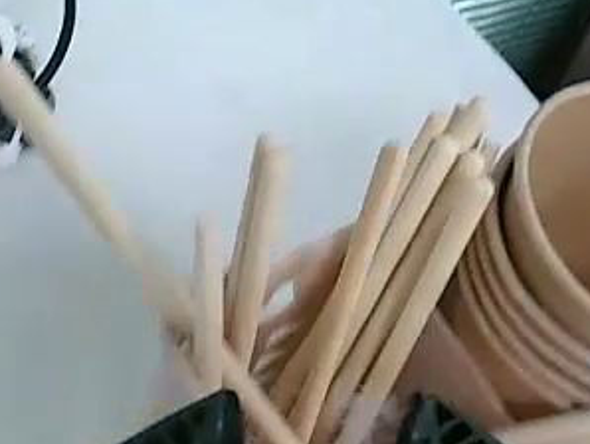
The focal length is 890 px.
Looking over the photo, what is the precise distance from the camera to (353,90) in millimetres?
452

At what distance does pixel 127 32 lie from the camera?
0.438 meters

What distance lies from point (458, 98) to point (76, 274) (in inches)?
8.78

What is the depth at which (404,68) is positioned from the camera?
1.545 feet

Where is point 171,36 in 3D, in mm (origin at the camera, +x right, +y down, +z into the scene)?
(-61, -91, 444)

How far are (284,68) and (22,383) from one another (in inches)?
8.21

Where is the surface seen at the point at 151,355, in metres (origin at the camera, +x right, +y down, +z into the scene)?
(-0.055, 0.052, 0.341)

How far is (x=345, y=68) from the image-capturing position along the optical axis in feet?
1.510

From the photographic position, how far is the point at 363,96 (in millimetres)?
452

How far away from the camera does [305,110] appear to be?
1.433ft

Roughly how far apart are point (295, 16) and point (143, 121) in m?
0.114

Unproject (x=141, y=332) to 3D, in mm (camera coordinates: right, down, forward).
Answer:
(-60, 43, 345)

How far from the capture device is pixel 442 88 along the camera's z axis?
0.469m

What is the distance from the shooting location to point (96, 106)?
40.5cm

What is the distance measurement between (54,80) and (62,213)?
0.243ft

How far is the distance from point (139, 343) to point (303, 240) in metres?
0.089

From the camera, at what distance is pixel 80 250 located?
359 mm
